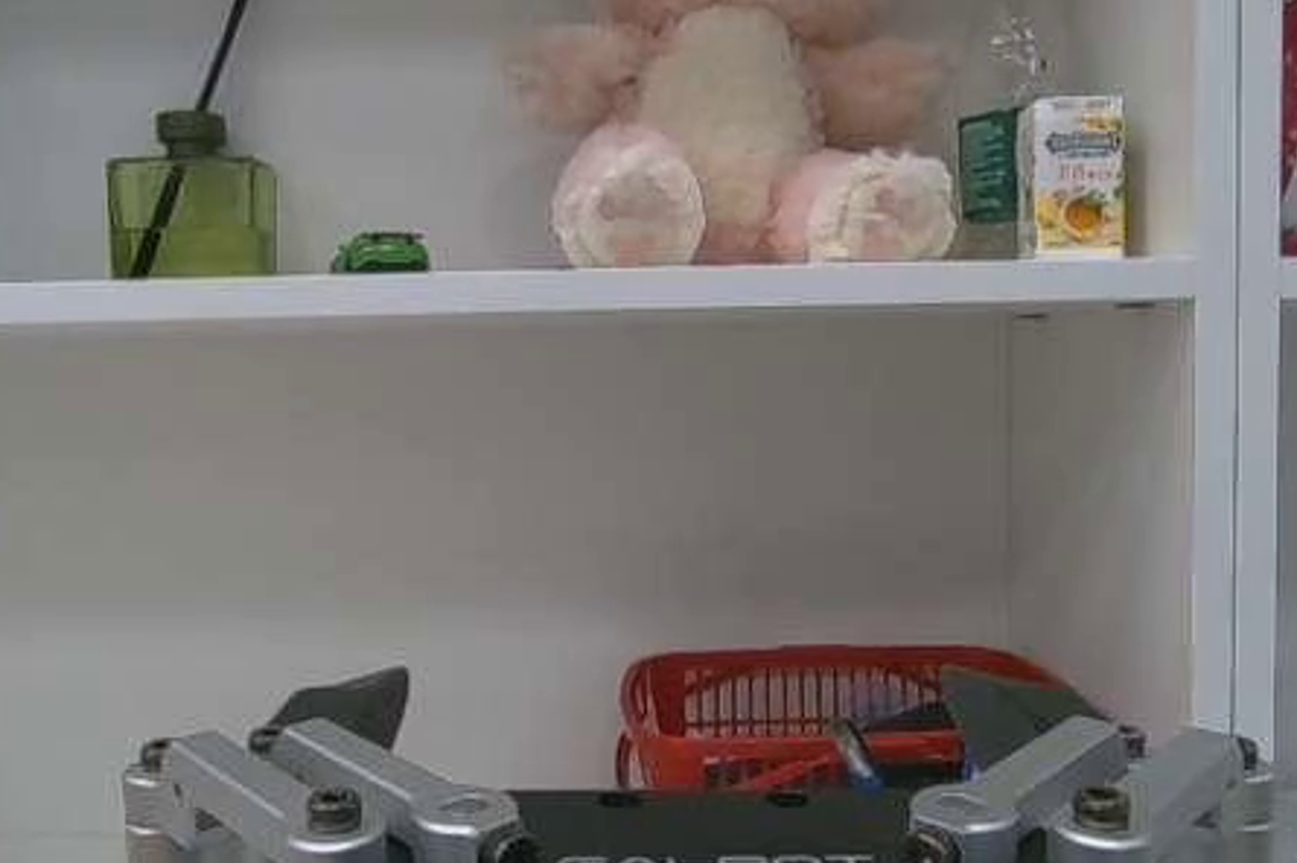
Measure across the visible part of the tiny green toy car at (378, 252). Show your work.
Physical size ≈ 4.3 cm
Edges: (336, 252), (429, 252)
Size in the image = 429 - 336 = 93 px
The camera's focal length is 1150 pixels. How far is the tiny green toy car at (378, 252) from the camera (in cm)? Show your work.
Depth = focal length · physical size / size in the image = 1150 · 4.3 / 93 = 53.2 cm
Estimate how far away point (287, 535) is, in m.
0.738
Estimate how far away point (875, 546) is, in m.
0.742
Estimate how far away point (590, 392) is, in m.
0.733
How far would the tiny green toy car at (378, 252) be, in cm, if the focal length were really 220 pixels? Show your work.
Depth = focal length · physical size / size in the image = 220 · 4.3 / 93 = 10.2 cm
